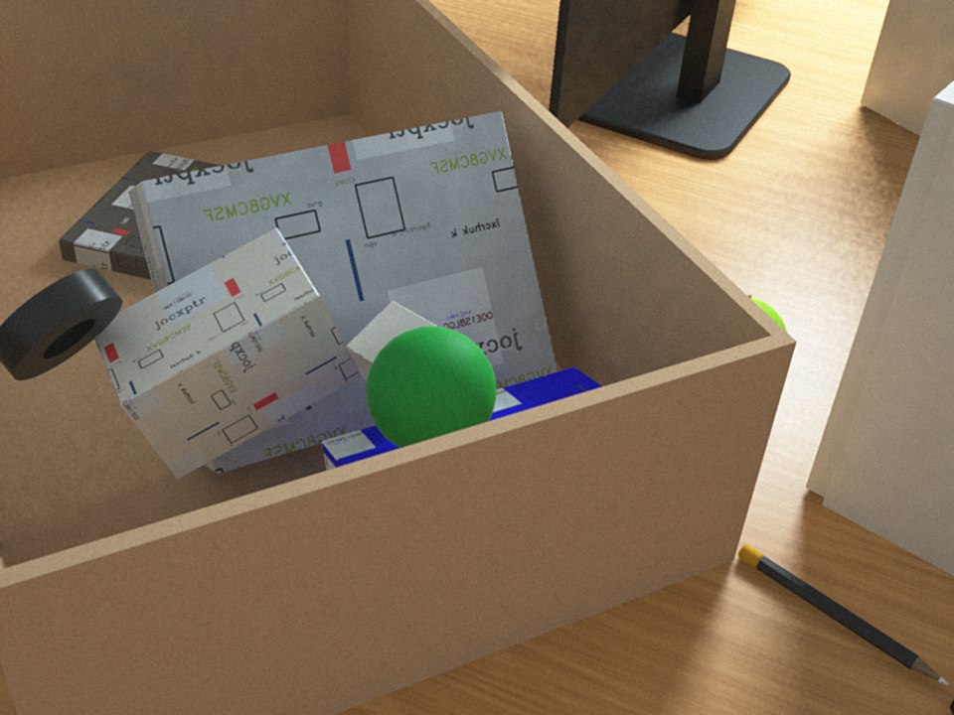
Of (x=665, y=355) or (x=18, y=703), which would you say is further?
(x=665, y=355)

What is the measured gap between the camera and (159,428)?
25.07 inches

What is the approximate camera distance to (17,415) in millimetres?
782

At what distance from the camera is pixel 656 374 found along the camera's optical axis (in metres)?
0.59

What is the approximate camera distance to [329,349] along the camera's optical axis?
25.86 inches

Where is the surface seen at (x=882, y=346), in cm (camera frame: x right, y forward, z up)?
(22.9, 67.7, 0.6)

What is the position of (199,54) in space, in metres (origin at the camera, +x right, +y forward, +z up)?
(-0.234, 1.011, 0.256)

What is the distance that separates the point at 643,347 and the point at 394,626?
0.24 metres

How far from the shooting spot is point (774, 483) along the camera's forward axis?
0.78 meters

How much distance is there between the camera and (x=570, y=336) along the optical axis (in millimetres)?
823

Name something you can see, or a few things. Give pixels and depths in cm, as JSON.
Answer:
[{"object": "pencil", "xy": [838, 612], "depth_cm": 68.6}]

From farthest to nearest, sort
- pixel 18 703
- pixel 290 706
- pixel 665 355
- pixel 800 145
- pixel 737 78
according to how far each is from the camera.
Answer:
pixel 737 78 > pixel 800 145 > pixel 665 355 > pixel 290 706 > pixel 18 703

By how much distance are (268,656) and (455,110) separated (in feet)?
1.55

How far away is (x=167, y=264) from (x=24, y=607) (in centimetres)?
26.0

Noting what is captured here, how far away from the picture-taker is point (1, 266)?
905mm

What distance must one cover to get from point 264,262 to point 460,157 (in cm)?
16.5

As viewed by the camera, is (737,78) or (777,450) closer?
(777,450)

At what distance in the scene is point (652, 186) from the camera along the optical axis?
3.446ft
